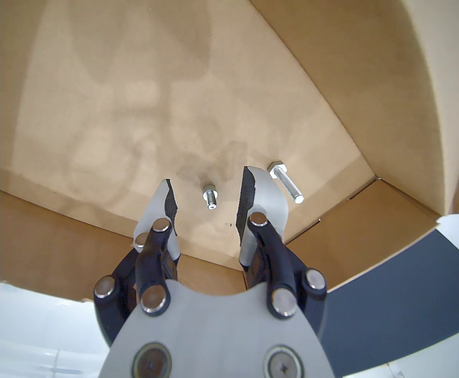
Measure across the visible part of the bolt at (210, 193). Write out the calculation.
True span ≈ 2.1 cm
Opposite edges: (210, 184), (210, 209)
Span in the image = 209 - 184 = 25 px
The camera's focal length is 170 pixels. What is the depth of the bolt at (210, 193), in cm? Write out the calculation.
Depth = focal length · true span / span in the image = 170 · 2.1 / 25 = 14.3 cm
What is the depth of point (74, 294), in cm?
11.6
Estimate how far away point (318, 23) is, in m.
0.07
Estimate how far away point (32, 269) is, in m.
0.11
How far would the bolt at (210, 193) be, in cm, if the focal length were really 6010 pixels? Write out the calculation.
Depth = focal length · true span / span in the image = 6010 · 2.1 / 25 = 504.8 cm
